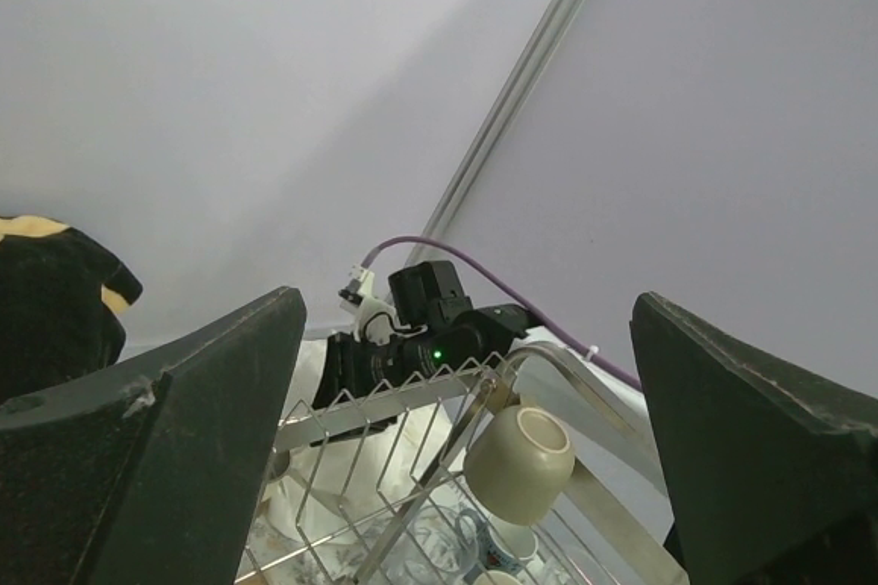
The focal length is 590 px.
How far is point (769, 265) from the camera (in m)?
0.711
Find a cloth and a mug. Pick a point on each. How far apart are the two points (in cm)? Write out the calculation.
Cloth: pixel (58, 290), depth ≈ 49.6 cm
Mug: pixel (507, 547), depth ≈ 68.9 cm
Gap in the image plane ≈ 50.8 cm
Depth gap = 68.9 - 49.6 = 19.3 cm
Distance = sqrt(gap in the image plane^2 + depth gap^2) = sqrt(50.8^2 + 19.3^2) = 54.3 cm
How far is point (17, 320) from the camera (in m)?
0.440
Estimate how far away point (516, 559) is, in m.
0.677
